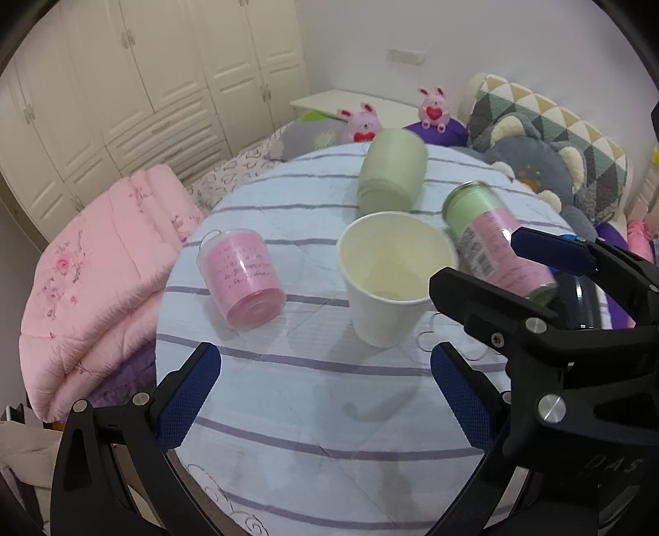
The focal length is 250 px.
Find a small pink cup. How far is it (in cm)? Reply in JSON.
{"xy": [234, 263], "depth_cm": 19.4}
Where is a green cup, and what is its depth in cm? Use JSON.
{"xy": [392, 174], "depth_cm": 23.5}
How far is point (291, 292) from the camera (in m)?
0.234
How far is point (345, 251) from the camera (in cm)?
15.5
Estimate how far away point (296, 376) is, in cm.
18.7
